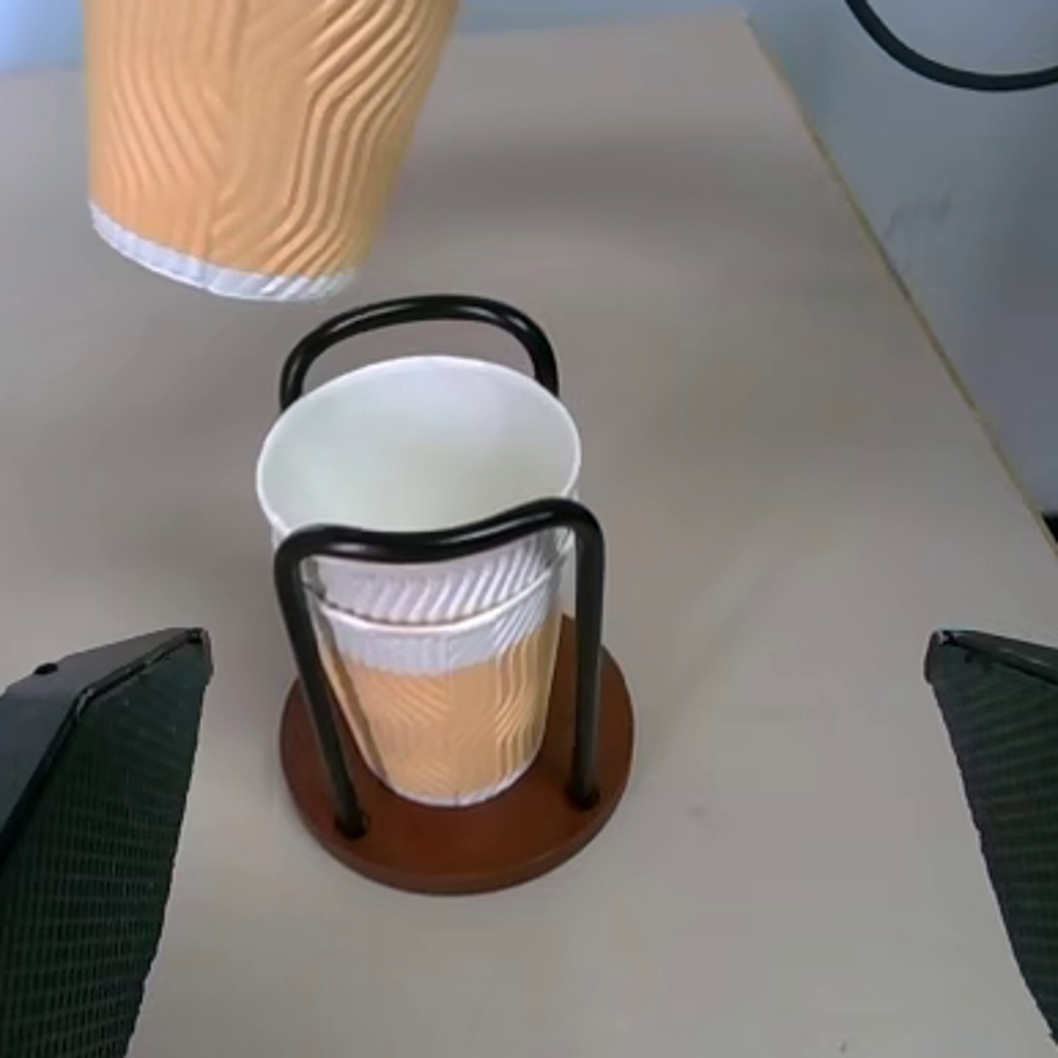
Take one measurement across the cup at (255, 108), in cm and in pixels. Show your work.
Actual size ≈ 6.0 cm
Edge pixels: (89, 108), (420, 108)
Size in the image = 420 - 89 = 331 px
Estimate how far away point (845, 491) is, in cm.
37.6
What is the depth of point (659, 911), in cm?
27.7
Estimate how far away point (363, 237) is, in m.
0.212
